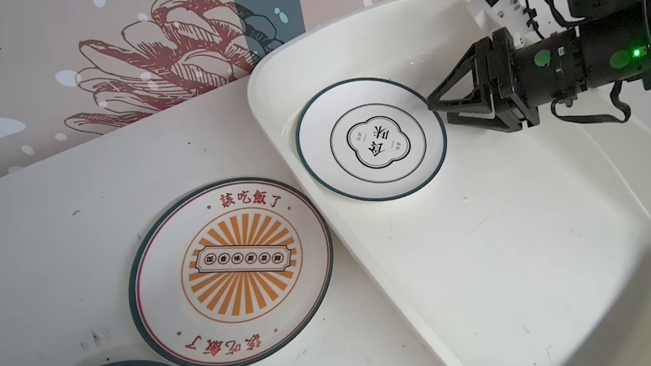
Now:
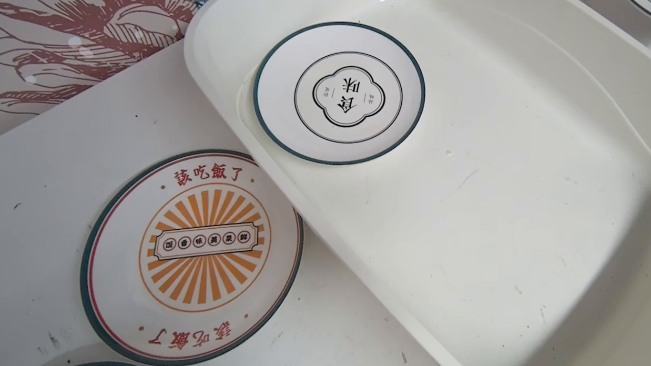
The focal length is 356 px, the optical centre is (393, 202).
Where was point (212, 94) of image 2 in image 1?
[270, 130]
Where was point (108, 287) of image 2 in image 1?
[151, 293]
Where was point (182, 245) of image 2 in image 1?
[221, 260]
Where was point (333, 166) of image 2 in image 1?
[362, 202]
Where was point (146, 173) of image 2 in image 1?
[195, 193]
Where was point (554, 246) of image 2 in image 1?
[559, 291]
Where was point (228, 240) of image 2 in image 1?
[263, 260]
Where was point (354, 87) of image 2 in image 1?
[384, 134]
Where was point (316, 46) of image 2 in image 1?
[353, 97]
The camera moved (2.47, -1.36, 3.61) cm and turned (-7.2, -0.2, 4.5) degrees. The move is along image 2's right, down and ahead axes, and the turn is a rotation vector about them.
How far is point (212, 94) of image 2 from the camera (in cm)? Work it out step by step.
Match in image 1: (270, 130)
Lens distortion: small, but non-square pixels can throw off triangulation
Estimated depth ≈ 28.0 cm
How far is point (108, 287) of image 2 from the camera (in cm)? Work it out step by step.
Match in image 1: (151, 293)
Lens distortion: small
Without the rotation = (151, 293) rotated by (7.2, 0.2, -4.5) degrees = (165, 264)
Parallax in x = 165 − 108 = 57 px
Pixels from centre = 165 − 393 = -228 px
Depth = (focal length × move right − pixels from centre × move ahead) / parallax = (356 × 2.47 − (-228) × 3.61) / 57 = (879.32 − (-823.08)) / 57 = 1702.4 / 57 = 29.9 cm
